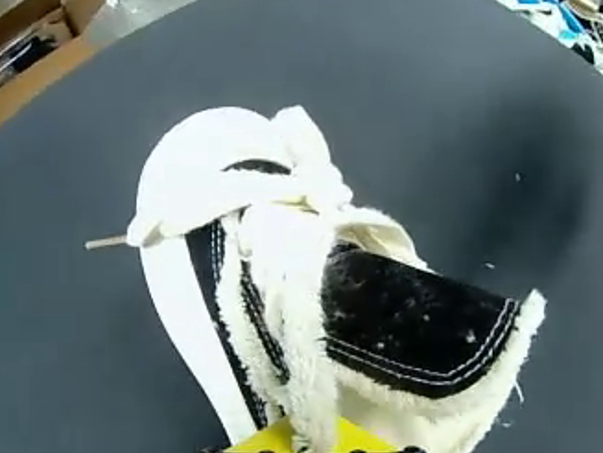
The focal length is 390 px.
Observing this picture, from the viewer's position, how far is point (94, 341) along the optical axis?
237 millimetres

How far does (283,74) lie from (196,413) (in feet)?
1.002

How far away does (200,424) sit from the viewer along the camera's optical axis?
0.211 metres

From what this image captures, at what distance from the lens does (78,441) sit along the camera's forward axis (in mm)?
202

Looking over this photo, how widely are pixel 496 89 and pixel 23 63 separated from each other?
5.462ft

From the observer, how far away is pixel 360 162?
0.304m

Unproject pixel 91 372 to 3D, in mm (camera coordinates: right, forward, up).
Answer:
(-146, 226, -96)

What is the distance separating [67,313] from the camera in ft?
0.810

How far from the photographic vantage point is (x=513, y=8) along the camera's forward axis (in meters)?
0.826

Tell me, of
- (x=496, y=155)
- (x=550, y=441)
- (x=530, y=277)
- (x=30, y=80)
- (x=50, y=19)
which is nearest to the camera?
(x=550, y=441)

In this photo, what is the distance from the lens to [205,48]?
1.286 feet

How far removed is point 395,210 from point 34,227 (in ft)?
0.998

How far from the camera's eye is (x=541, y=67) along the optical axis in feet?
1.288

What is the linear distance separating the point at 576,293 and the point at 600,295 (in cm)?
2.8

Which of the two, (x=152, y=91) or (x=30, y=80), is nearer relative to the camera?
(x=152, y=91)

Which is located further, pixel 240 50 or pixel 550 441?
pixel 240 50

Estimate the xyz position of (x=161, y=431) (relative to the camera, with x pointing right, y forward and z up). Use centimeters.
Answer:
(-9.0, 20.8, -12.6)

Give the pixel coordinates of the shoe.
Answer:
(331,302)
